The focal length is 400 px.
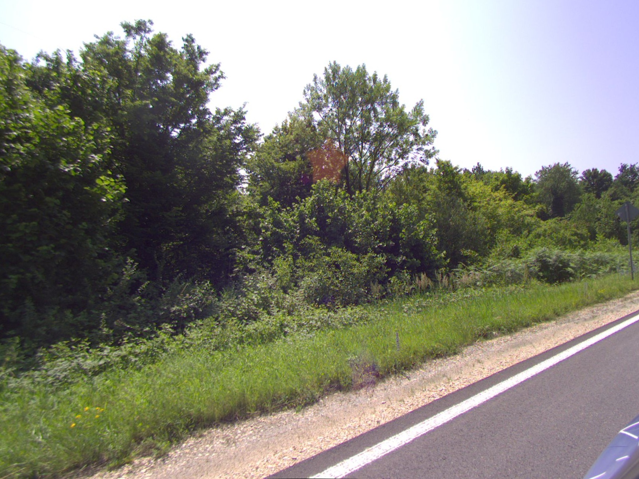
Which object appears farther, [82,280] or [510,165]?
[510,165]

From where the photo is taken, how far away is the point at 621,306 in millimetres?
9398

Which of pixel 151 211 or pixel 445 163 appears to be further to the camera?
pixel 445 163

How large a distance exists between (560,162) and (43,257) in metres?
80.1

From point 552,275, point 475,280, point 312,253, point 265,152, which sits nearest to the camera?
point 312,253

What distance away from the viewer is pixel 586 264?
17.5 m

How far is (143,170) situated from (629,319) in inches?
451

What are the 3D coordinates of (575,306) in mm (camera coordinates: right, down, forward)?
(5893, 1492, 9237)

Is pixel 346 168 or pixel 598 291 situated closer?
pixel 598 291

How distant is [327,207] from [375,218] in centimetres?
175

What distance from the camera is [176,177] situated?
1320 cm

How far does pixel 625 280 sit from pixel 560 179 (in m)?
65.5

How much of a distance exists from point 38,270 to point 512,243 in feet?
61.6

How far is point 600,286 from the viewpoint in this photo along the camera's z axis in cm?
1173

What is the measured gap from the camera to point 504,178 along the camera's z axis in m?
33.5

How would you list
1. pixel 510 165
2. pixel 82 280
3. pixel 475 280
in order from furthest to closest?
pixel 510 165, pixel 475 280, pixel 82 280

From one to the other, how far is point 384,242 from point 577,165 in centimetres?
7664

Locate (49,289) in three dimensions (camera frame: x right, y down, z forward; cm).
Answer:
(-459, 82, 669)

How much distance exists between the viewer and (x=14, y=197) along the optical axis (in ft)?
21.6

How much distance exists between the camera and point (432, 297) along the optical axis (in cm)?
1031

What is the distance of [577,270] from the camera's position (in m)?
14.3

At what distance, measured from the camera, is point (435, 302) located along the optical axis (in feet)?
33.3

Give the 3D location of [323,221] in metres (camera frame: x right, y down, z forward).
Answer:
(0.13, -0.58, 13.36)
